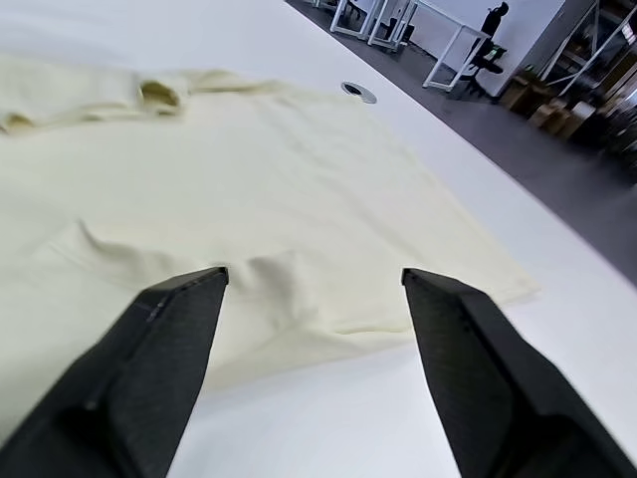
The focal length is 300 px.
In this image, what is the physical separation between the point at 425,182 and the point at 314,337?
0.25m

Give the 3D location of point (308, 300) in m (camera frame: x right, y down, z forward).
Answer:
(-0.005, 0.024, 0.166)

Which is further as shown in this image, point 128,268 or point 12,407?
point 128,268

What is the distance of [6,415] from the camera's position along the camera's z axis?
93 mm

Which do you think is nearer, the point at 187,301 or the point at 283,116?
the point at 187,301

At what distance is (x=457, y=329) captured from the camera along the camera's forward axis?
68 mm

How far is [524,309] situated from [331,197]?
0.600 ft

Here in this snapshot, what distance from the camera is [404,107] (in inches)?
19.49

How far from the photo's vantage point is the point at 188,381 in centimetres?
7.6

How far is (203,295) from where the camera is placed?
0.281 ft

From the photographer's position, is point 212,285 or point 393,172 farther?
point 393,172

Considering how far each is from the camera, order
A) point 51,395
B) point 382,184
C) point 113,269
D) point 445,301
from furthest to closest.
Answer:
point 382,184, point 113,269, point 445,301, point 51,395

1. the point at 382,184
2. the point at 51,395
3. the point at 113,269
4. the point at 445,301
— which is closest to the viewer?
the point at 51,395

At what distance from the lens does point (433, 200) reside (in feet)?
1.05

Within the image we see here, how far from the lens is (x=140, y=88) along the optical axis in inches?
9.78

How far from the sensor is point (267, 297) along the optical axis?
16.0 cm

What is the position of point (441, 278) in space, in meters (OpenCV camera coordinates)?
(0.036, 0.006, 0.089)

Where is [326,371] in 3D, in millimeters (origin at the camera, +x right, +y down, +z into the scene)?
(4, 56, 147)

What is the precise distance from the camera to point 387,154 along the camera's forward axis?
1.151 feet

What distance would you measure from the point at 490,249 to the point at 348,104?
0.26 m

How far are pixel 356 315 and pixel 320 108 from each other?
0.29m

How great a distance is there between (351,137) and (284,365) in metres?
0.28
